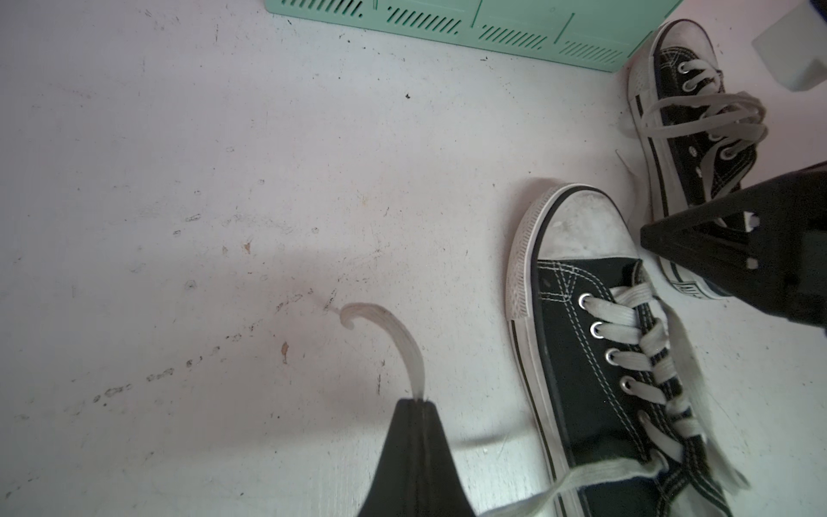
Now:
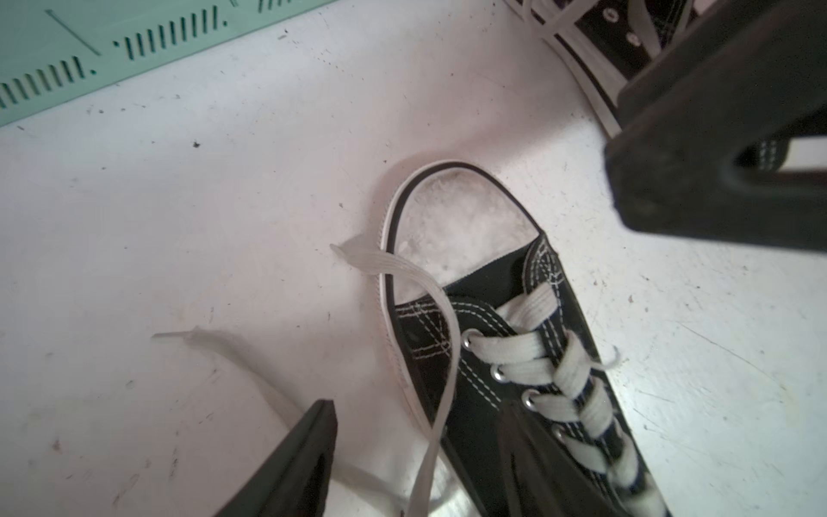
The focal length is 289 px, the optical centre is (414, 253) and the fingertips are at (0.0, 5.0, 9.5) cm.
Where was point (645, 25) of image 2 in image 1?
[709, 170]
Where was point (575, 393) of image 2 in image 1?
[652, 353]
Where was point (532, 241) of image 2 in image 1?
[639, 258]
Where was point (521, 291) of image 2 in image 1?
[628, 283]
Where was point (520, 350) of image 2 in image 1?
[623, 316]
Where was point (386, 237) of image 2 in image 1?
[544, 214]
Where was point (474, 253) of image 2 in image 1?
[605, 247]
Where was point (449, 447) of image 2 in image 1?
[548, 369]
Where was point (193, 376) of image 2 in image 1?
[361, 247]
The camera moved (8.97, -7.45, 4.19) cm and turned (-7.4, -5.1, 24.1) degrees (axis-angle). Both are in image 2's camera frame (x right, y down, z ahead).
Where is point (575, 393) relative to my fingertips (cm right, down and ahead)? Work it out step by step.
Same point in image 1: (652, 353)
Lens distortion: small
Without the rotation = (652, 353) rotated by (7.4, 5.1, -24.1) degrees = (709, 203)
Parallax in y = 203 - 393 = -190 px
Pixels from centre = 203 - 253 = -50 px
Depth = (focal length * move down - pixels from centre * move ahead) / parallax = (289 * (-7.45) - (-50) * 4.19) / (-190) = (-2153.05 - (-209.5)) / (-190) = -1943.55 / (-190) = 10.2 cm
Right of the camera: about 5.7 cm
Down from the camera: about 4.6 cm
From the fingertips = (right, down, depth) - fingertips = (5.7, 4.6, 10.2) - (0.0, 5.0, 9.5) = (5.7, -0.4, 0.7) cm
Would the fingertips close on that exact spot? no
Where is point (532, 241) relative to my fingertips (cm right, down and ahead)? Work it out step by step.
Same point in image 1: (639, 258)
Lens distortion: small
Without the rotation = (639, 258) rotated by (7.4, 5.1, -24.1) degrees = (662, 112)
Parallax in x = 662 - 532 = 130 px
Pixels from centre = 662 - 414 = 248 px
Depth = (focal length * move right - pixels from centre * move ahead) / parallax = (289 * 8.97 - 248 * 4.19) / 130 = (2592.33 - 1039.12) / 130 = 1553.21 / 130 = 11.9 cm
Right of the camera = (x - centre x) * depth / focal length = (532 - 414) * 11.9 / 289 = 4.9 cm
Down from the camera = (y - centre y) * depth / focal length = (241 - 253) * 11.9 / 289 = -0.5 cm
From the fingertips = (right, down, depth) - fingertips = (4.9, -0.5, 11.9) - (0.0, 5.0, 9.5) = (4.9, -5.5, 2.4) cm
Would the fingertips close on that exact spot? no
